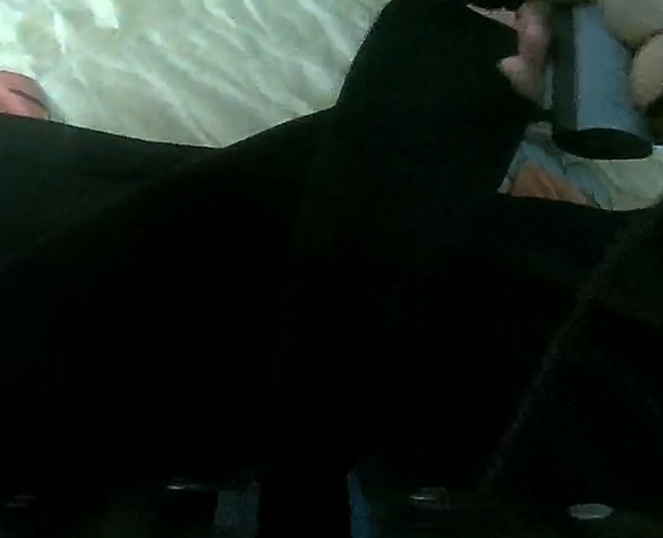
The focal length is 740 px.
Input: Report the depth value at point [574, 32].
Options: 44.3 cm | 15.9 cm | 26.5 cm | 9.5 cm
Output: 26.5 cm
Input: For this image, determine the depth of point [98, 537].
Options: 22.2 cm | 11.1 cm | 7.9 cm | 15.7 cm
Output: 7.9 cm
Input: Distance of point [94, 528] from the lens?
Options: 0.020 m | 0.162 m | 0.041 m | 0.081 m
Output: 0.081 m
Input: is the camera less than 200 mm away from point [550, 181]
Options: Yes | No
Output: No
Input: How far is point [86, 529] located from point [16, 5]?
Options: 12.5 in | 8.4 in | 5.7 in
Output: 8.4 in
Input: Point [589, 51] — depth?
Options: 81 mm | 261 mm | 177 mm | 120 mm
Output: 261 mm
